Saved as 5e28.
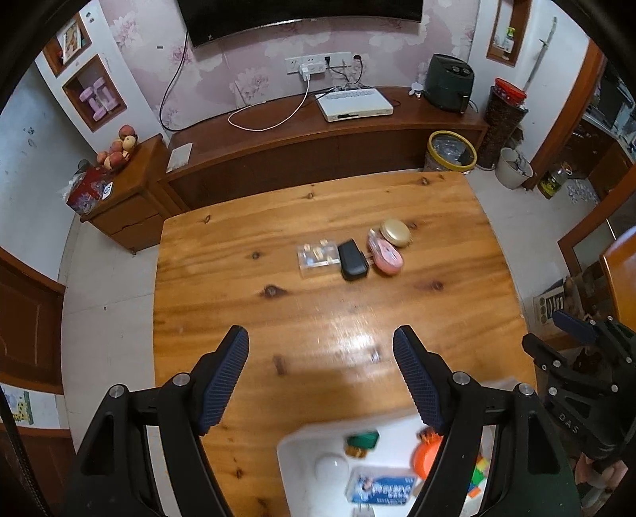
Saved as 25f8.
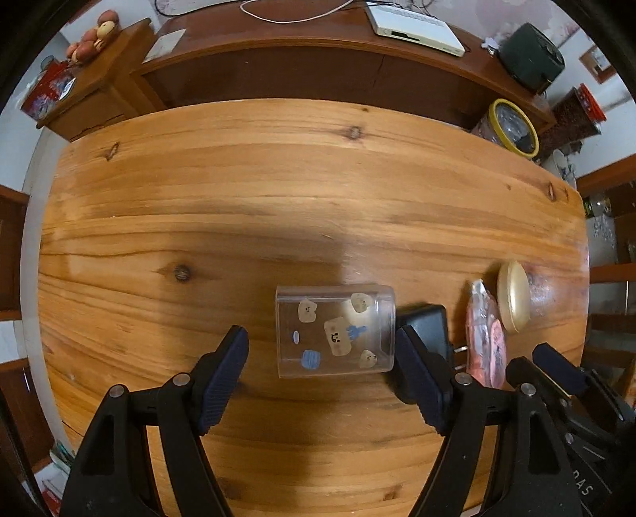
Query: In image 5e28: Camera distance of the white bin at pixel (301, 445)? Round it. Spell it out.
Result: Twenty-seven centimetres.
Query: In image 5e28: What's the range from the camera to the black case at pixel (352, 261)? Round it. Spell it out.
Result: Thirty-five centimetres.
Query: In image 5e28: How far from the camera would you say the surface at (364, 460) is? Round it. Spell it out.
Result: Twenty-six centimetres.
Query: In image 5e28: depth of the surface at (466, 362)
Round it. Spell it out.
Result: Thirty centimetres.
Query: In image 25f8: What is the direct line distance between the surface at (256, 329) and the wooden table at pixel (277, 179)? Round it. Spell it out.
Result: Nine centimetres.
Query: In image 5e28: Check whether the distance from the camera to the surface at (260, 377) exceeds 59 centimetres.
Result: No.
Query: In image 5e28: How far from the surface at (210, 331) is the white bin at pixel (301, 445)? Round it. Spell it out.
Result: Twenty-two centimetres.
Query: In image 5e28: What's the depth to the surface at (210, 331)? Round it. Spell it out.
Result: Thirty-four centimetres.
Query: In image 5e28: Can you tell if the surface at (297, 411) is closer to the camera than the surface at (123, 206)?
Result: Yes.
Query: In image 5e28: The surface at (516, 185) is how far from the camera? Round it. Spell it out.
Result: One hundred thirteen centimetres.
